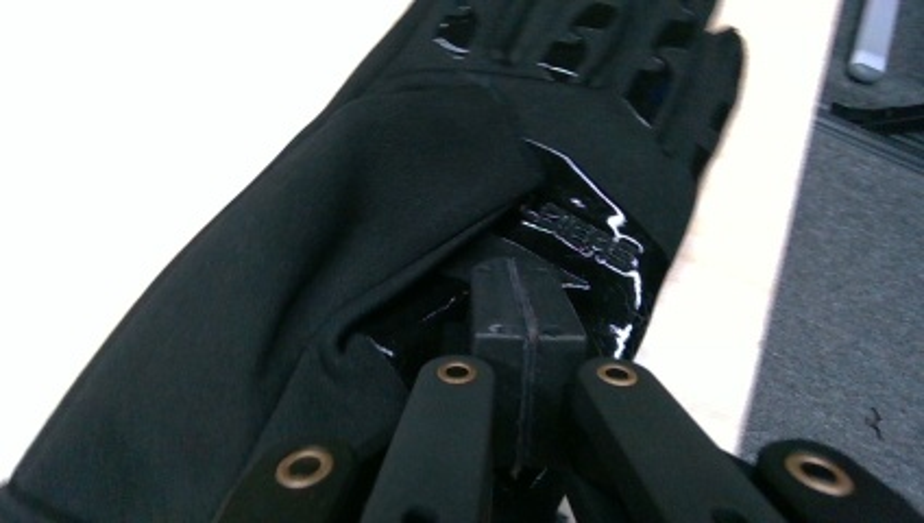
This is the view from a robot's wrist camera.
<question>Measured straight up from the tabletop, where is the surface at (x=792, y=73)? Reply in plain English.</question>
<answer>Its height is 0.0 cm.</answer>
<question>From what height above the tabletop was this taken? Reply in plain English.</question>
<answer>The camera is at 11.9 cm.</answer>
